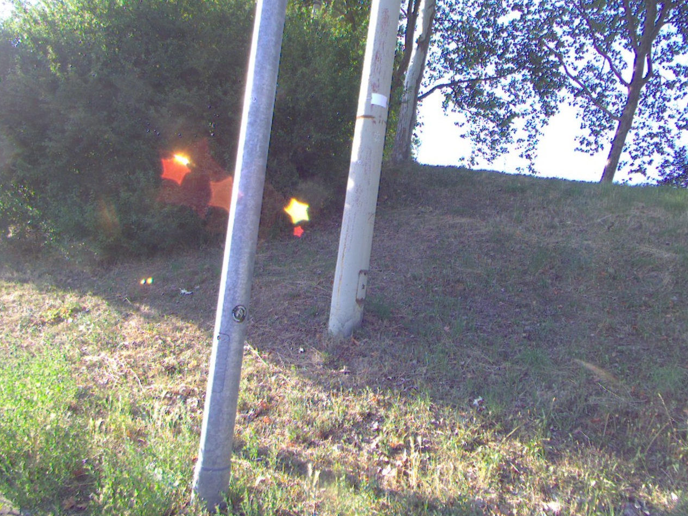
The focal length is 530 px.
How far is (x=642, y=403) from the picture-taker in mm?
4146

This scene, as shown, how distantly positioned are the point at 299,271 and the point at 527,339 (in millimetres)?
3380

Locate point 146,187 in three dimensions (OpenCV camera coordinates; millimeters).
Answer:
(-3166, -1098, 8892)

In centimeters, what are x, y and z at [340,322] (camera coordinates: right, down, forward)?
(-3, 66, 562)

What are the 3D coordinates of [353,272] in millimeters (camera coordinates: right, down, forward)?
(104, 145, 5611)

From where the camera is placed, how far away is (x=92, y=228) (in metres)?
8.46

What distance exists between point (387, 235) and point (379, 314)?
3.56 m

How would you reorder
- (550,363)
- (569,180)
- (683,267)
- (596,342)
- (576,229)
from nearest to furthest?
(550,363) → (596,342) → (683,267) → (576,229) → (569,180)

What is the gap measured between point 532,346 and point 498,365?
1.94 ft

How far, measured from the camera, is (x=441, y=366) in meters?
4.94

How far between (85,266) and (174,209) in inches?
70.6

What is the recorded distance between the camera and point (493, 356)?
5145mm

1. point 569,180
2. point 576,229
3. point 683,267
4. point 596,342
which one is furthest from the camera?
point 569,180

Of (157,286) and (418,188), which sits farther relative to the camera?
(418,188)

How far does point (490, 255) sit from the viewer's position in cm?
814

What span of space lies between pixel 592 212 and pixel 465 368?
20.6ft

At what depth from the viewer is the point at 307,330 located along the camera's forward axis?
585cm

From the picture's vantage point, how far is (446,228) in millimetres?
9617

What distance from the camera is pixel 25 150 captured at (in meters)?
9.18

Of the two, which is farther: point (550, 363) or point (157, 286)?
point (157, 286)

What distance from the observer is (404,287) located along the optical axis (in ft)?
22.9

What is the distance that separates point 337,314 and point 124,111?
5.44m

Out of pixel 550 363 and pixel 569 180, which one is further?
pixel 569 180
